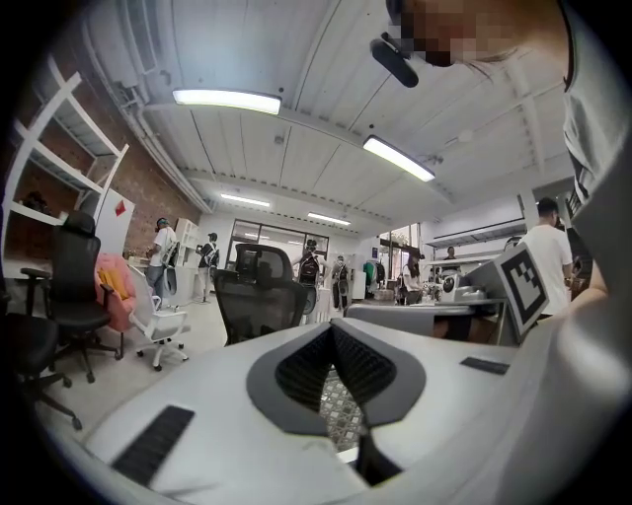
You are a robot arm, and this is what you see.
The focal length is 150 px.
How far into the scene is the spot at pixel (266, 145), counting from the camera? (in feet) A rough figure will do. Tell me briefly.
That's 6 feet.

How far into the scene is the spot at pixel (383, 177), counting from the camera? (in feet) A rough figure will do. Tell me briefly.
That's 8 feet.

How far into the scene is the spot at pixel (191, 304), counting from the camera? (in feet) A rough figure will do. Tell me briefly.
That's 7 feet.

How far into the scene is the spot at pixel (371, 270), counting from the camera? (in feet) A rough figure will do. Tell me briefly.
That's 17 feet.

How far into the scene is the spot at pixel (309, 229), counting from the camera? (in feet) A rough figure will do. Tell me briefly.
That's 15 feet.

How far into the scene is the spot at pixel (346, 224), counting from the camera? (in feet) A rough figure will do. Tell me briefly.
That's 14 feet.

